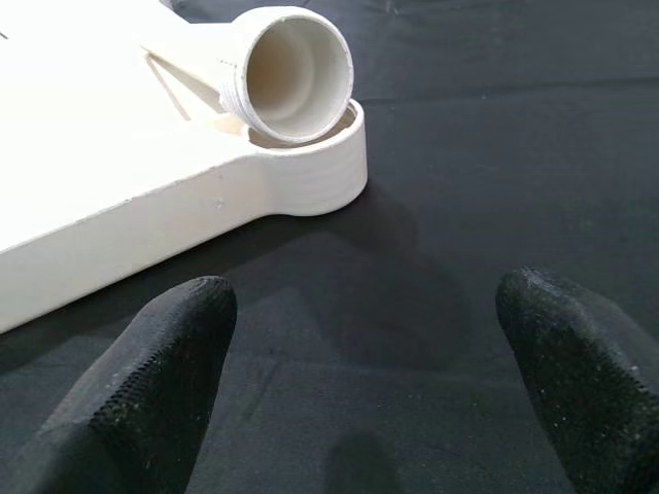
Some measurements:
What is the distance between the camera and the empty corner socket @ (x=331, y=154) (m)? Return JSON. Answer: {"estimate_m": 0.208}
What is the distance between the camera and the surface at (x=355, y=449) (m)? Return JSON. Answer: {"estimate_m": 0.149}
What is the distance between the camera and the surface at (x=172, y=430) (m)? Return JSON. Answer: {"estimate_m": 0.068}
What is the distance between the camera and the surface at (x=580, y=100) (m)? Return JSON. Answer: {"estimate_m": 0.283}
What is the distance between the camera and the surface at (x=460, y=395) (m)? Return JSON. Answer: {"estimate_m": 0.155}
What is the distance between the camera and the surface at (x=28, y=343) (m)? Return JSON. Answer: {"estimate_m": 0.206}
